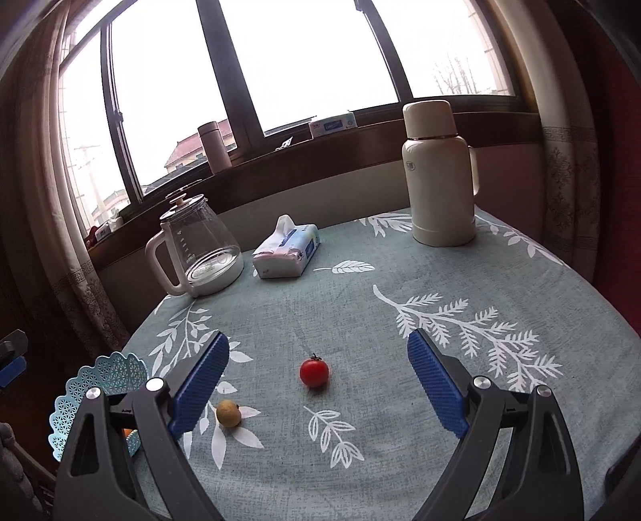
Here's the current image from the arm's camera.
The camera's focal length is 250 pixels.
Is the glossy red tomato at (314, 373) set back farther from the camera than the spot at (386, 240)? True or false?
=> false
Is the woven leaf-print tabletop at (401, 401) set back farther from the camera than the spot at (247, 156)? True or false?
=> false
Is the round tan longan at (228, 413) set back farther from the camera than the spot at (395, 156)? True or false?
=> false
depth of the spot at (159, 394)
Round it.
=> 6 cm
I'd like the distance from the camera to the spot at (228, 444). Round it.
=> 18 cm
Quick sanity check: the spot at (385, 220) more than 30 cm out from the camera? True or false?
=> true
